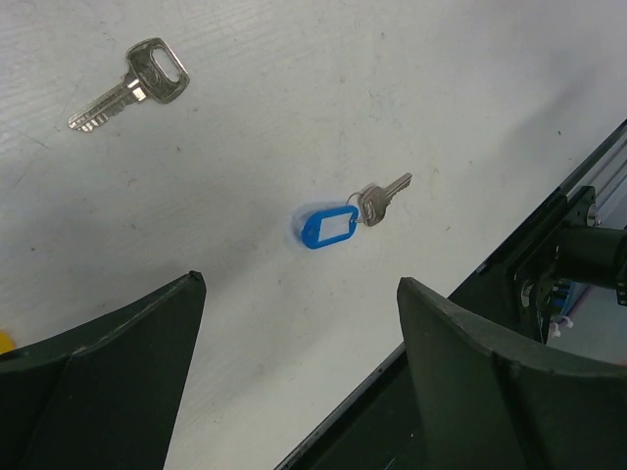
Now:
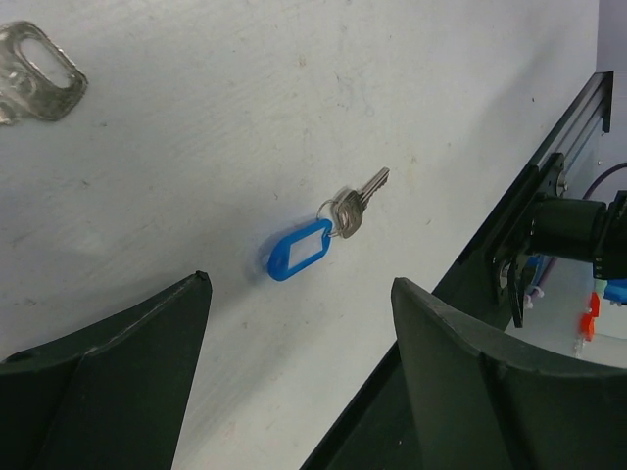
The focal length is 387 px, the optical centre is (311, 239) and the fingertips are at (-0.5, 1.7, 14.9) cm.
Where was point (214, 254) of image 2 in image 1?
[261, 216]
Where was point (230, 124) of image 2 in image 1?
[282, 121]
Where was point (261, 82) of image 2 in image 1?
[308, 92]
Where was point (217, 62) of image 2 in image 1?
[278, 74]
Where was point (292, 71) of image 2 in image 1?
[333, 86]
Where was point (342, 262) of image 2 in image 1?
[365, 248]
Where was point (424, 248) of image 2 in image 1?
[443, 251]
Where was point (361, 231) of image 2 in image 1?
[384, 223]
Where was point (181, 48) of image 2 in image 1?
[253, 62]
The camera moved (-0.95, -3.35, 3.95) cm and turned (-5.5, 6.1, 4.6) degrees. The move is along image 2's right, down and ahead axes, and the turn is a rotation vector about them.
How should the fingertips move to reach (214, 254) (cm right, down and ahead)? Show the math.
Same point in image 1: (261, 216)
Lens distortion: small
Corrected for the turn = (261, 216) rotated by (5.5, -6.1, -4.6) degrees = (214, 183)
Disparity in y = 183 − 254 = -71 px
Pixels from centre = 183 − 239 = -56 px
Depth = (focal length × move down − pixels from centre × move ahead) / disparity = (387 × (-3.35) − (-56) × 3.95) / (-71) = (-1296.45 − (-221.2)) / (-71) = -1075.25 / (-71) = 15.1 cm
Right of the camera = (x − centre x) × depth / focal length = (214 − 311) × 15.1 / 387 = -3.8 cm
Down from the camera = (y − centre y) × depth / focal length = (254 − 239) × 15.1 / 387 = 0.6 cm
Offset = (right, down, depth) − fingertips = (-3.8, 0.6, 15.1) − (-0.5, 1.7, 14.9) = (-3.3, -1.1, 0.2) cm
Between the fingers? maybe
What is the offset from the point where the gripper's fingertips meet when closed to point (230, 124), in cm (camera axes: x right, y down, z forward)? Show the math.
Same point in image 1: (282, 121)
Lens distortion: small
Corrected for the turn = (282, 121) rotated by (5.5, -6.1, -4.6) degrees = (227, 81)
Disparity in y = 81 − 124 = -43 px
Pixels from centre = 81 − 239 = -158 px
Depth = (focal length × move down − pixels from centre × move ahead) / disparity = (387 × (-3.35) − (-158) × 3.95) / (-43) = (-1296.45 − (-624.1)) / (-43) = -672.35 / (-43) = 15.6 cm
Right of the camera = (x − centre x) × depth / focal length = (230 − 311) × 15.6 / 387 = -3.3 cm
Down from the camera = (y − centre y) × depth / focal length = (124 − 239) × 15.6 / 387 = -4.6 cm
Offset = (right, down, depth) − fingertips = (-3.3, -4.6, 15.6) − (-0.5, 1.7, 14.9) = (-2.8, -6.3, 0.7) cm
Between the fingers? no
